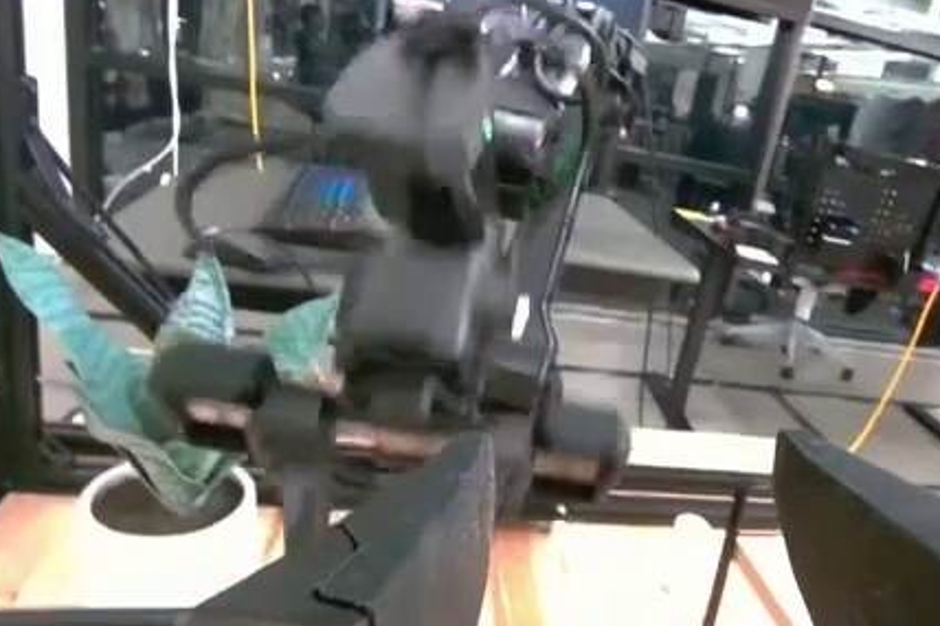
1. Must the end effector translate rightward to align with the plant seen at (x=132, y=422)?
No.
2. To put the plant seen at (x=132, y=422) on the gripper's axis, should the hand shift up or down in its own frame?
down
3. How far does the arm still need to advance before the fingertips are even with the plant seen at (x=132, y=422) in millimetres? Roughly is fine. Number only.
249
